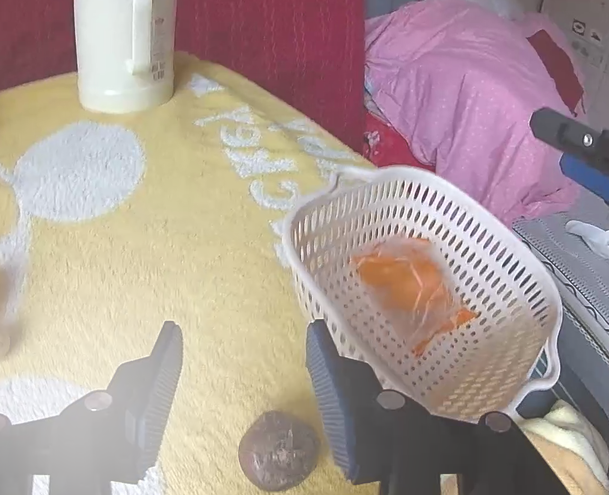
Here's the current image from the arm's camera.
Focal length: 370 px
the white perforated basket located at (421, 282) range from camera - 22cm.
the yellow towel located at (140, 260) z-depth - 24cm.
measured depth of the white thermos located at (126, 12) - 29cm.
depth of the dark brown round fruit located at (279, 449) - 15cm.
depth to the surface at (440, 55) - 108cm.
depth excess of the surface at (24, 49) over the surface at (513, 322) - 33cm.
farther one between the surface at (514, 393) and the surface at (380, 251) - The surface at (380, 251).
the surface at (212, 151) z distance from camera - 35cm.
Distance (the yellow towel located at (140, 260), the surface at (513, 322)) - 27cm.
